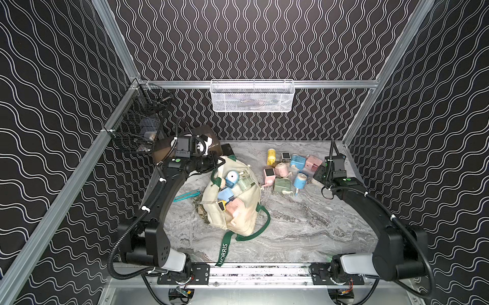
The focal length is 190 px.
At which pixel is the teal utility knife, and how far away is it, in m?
(197, 192), 0.986 m
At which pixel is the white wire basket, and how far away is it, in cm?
(278, 97), 88.5 cm
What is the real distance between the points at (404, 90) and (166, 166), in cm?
99.7
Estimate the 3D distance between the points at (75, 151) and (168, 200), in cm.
34.4
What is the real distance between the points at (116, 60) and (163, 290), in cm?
96.8
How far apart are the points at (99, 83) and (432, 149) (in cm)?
123.1
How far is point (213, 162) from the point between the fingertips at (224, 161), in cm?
11.1
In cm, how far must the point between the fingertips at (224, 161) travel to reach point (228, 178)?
12.9
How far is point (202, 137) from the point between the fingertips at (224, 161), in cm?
14.0
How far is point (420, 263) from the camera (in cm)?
43.2
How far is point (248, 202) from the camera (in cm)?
94.0
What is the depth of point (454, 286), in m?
0.596
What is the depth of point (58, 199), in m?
0.537
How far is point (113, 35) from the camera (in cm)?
77.1
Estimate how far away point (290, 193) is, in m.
0.947
